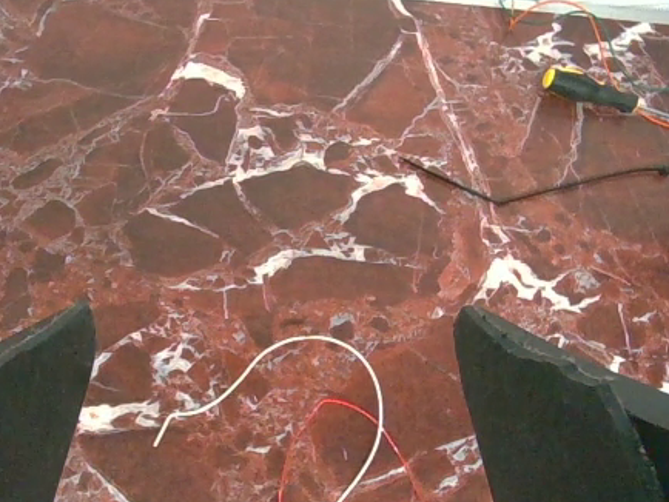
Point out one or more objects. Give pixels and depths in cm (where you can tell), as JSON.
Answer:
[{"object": "thin red strand", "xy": [395, 448]}, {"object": "long white wire", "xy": [379, 404]}, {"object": "black zip tie", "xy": [534, 193]}, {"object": "yellow-and-black screwdriver", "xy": [584, 88], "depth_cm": 53.7}]

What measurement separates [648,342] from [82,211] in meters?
0.420

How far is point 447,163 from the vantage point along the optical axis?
50.0 cm

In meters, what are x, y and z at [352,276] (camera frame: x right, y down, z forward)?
(0.012, 0.018, 0.438)

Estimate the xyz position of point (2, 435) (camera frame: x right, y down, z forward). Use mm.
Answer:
(-55, 31, 95)

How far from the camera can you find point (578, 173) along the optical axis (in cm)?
51.8

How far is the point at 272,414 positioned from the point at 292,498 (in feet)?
0.167

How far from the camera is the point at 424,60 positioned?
0.549m

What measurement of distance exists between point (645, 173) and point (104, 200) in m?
0.442

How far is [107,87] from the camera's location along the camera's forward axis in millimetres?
478

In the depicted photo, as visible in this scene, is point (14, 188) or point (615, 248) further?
point (615, 248)

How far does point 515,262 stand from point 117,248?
0.293 meters

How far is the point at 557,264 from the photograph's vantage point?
0.472 m

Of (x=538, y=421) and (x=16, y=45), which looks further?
(x=16, y=45)

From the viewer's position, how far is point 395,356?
416mm

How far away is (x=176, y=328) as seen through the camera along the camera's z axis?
0.398m

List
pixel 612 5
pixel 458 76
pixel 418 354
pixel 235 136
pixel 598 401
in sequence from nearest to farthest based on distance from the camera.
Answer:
pixel 598 401
pixel 418 354
pixel 235 136
pixel 458 76
pixel 612 5

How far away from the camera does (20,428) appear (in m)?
0.102
